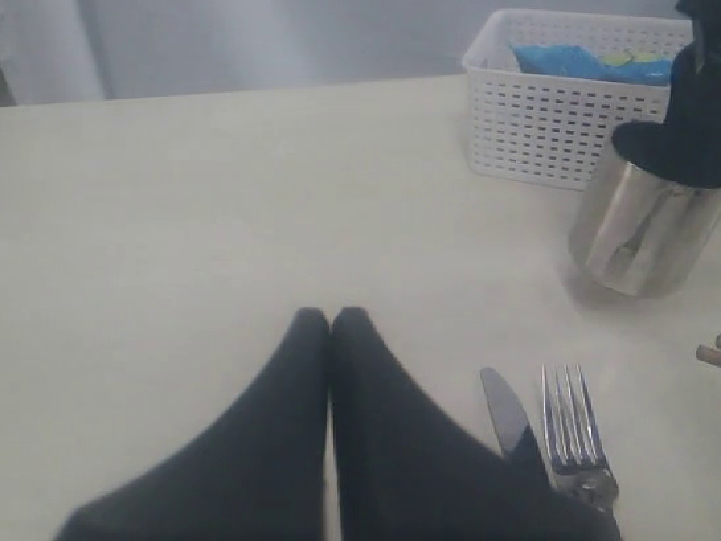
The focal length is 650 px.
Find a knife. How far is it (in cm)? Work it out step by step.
Pixel: (502, 406)
Edge pixels: (496, 432), (528, 421)
Span in pixels = √((528 − 496)² + (432 − 421)²) = 34 px
Real span ≈ 1.6 cm
Depth = focal length × real span ÷ span in pixels = 650 × 1.6 ÷ 34 = 30.6 cm
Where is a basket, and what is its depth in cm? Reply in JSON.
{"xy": [549, 106], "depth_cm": 45.8}
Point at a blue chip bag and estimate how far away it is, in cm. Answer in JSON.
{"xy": [576, 62], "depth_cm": 50.0}
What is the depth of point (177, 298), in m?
0.42
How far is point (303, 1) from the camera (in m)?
0.76
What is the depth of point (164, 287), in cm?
42.8
